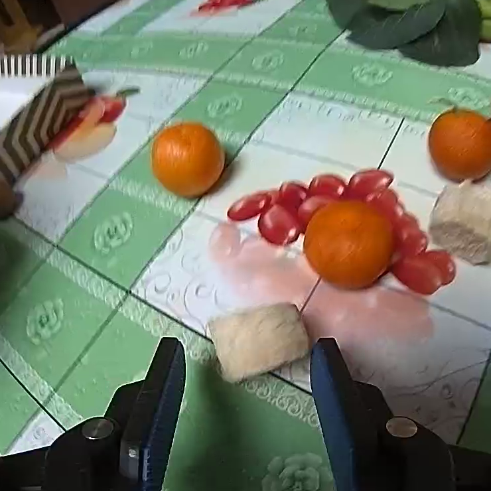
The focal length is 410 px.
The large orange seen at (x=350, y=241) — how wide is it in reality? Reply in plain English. Just about 1.2 inches.
